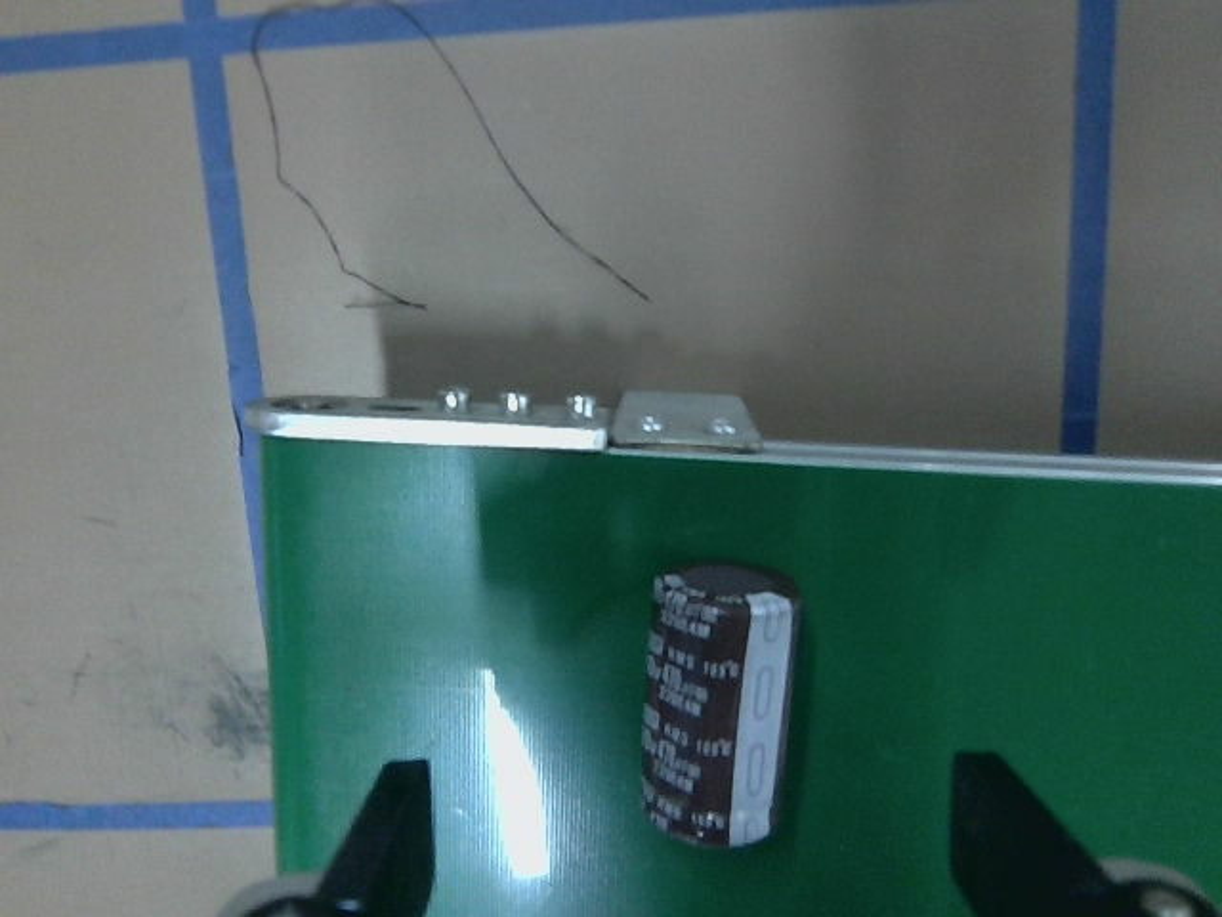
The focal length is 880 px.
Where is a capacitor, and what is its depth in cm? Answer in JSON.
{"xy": [722, 631], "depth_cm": 18.8}
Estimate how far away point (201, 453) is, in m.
0.272
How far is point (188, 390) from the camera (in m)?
0.269
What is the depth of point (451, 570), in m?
0.200
